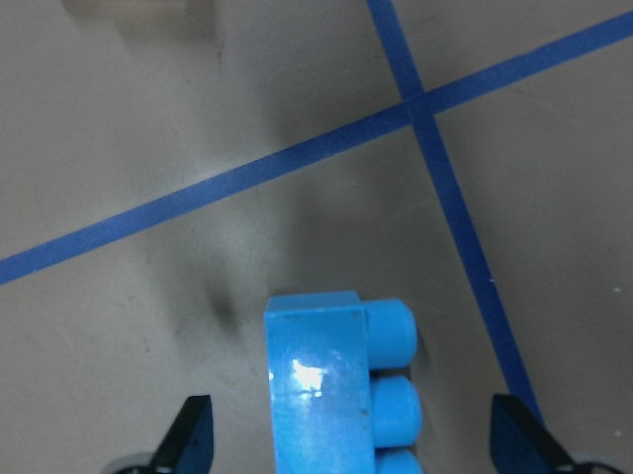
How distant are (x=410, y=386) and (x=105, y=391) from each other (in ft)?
0.433

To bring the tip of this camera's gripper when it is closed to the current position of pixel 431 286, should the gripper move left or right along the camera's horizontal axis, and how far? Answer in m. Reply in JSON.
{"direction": "right", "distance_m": 0.037}

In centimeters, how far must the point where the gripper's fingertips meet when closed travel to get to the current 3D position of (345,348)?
2.0

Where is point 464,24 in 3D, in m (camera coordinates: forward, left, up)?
(0.193, -0.061, 0.090)

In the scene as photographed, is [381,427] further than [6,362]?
No

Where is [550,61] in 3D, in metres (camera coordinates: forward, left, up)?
(0.194, -0.098, 0.075)

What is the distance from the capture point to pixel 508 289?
0.201 meters

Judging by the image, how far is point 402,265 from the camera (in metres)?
0.200

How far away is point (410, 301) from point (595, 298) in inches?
3.23

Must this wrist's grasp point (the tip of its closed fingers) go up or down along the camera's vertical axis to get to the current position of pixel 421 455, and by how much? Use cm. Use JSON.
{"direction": "down", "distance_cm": 4.1}

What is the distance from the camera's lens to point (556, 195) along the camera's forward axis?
0.650 feet

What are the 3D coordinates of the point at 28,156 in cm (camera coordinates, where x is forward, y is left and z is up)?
(19.3, 12.3, 3.5)

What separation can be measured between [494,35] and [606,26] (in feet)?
0.160

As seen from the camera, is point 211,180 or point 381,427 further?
point 211,180

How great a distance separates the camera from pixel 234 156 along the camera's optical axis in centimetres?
19.5

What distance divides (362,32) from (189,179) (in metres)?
0.096

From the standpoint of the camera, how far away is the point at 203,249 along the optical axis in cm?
19.8

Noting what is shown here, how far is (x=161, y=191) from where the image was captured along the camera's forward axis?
19.5cm

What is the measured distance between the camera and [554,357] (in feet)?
0.668

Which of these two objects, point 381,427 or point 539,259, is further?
point 539,259

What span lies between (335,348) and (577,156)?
0.435 feet

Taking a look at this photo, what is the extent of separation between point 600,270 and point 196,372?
7.22 inches

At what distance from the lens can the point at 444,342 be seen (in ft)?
0.665

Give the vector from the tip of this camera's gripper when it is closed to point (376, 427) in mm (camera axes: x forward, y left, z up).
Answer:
(15, -9, -15)

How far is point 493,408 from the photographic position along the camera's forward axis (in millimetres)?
145
